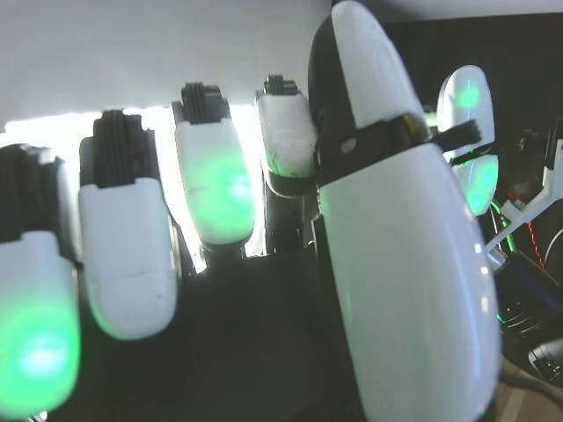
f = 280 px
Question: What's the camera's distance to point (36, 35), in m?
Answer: 0.301

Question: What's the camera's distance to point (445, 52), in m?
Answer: 0.640

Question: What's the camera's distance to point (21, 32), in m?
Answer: 0.292

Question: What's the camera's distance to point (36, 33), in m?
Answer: 0.300

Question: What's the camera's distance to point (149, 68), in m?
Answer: 0.392

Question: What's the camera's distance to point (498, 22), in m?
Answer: 0.562

